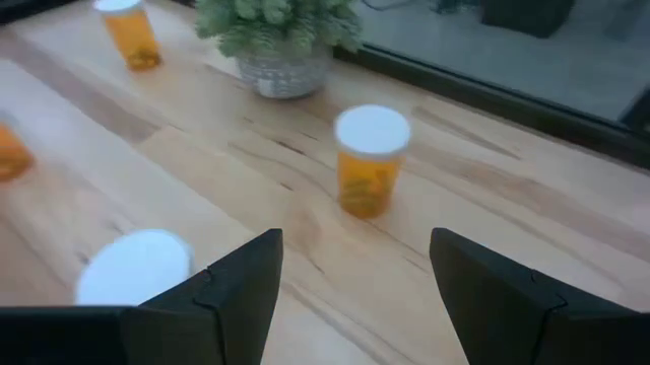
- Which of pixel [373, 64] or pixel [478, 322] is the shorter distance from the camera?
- Pixel [478, 322]
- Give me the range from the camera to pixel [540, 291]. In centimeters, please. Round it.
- 6 cm
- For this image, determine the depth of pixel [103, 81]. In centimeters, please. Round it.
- 36 cm
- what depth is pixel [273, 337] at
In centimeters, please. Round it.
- 18 cm
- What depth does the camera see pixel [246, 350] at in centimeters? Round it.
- 7 cm
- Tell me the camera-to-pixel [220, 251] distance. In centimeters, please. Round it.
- 22 cm
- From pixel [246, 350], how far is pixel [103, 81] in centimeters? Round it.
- 39 cm
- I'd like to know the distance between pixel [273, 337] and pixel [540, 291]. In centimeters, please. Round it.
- 15 cm
